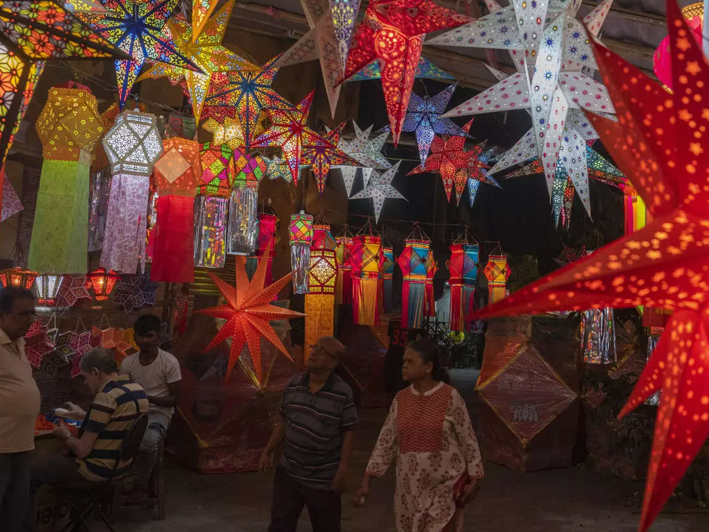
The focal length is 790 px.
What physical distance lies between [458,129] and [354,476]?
3951 millimetres

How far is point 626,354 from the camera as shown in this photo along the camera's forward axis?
8.57 metres

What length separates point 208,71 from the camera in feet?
17.9

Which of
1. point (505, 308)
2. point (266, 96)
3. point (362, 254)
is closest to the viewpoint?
point (505, 308)

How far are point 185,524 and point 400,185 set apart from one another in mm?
11868

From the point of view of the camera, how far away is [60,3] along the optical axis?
8.81ft

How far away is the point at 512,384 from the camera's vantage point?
872cm

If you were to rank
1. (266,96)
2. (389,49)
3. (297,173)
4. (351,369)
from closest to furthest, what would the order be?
(389,49) → (266,96) → (297,173) → (351,369)

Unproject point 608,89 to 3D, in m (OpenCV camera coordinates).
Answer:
(0.42, -0.29, 1.25)

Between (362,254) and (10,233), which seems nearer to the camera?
(10,233)

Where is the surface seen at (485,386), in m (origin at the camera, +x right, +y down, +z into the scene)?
(1.48, 1.35, 8.80)

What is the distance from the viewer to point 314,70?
40.9 feet

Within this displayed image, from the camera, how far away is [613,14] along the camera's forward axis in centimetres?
524

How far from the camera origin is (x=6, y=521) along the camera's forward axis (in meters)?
4.71

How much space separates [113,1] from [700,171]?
13.1 feet

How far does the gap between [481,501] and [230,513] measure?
229 centimetres

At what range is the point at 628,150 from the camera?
1.32 meters

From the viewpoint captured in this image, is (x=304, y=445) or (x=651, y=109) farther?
(x=304, y=445)

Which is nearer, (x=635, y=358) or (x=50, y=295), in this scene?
(x=50, y=295)

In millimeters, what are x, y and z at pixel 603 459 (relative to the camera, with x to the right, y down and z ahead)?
(2666, 2072, 8279)

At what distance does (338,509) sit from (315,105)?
8.80 meters

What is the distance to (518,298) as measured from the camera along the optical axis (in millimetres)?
1153

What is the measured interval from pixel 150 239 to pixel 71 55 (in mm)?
4129
